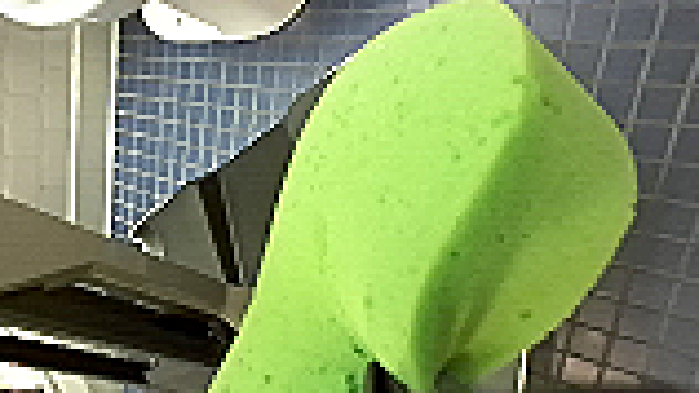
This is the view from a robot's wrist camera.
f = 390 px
* **the surface at <108, 205> vs the surface at <19, 46> depth delta:** 25.6 centimetres
* **the surface at <692, 90> vs the surface at <112, 134> closest:** The surface at <692, 90>
* **the surface at <285, 90> camera distance:** 81.7 centimetres
* **the surface at <263, 143> z distance from camera:** 58.9 centimetres
* **the surface at <77, 94> observed depth:** 102.8 centimetres
* **direct distance the surface at <108, 205>–the surface at <285, 90>:** 73.4 centimetres
